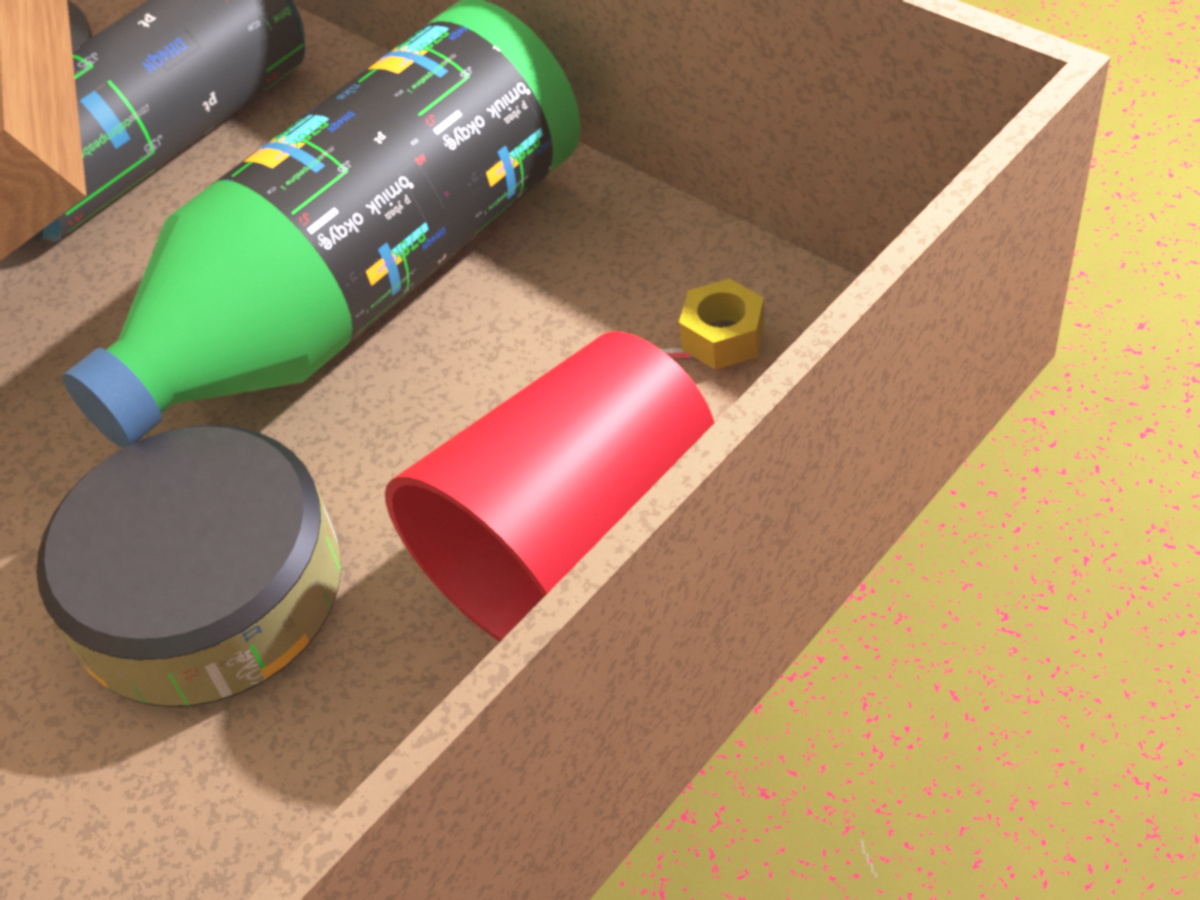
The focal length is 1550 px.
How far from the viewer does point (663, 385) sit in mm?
444

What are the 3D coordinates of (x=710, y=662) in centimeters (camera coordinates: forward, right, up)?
(40.0, 2.8, -5.5)

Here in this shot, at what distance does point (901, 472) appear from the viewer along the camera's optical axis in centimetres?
44.7

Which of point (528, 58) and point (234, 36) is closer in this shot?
point (528, 58)

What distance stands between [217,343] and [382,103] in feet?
0.32

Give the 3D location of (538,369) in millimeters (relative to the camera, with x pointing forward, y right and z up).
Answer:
(530, -21, 27)

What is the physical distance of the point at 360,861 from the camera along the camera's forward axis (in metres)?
0.30

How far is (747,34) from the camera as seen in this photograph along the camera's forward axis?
0.50m

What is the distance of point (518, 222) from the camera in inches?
22.73

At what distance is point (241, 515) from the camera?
0.46 metres

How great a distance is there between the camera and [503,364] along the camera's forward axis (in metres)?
0.53

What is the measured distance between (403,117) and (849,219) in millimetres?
153

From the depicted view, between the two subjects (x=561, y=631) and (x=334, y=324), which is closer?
(x=561, y=631)

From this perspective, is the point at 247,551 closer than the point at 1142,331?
Yes

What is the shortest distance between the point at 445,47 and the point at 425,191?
0.06 m

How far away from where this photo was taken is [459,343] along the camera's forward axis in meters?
0.54

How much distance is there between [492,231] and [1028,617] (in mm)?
243
